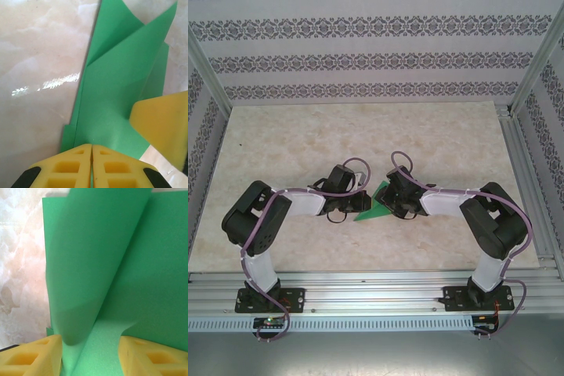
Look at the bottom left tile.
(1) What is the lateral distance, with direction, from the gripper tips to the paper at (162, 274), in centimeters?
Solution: right 3.0 cm
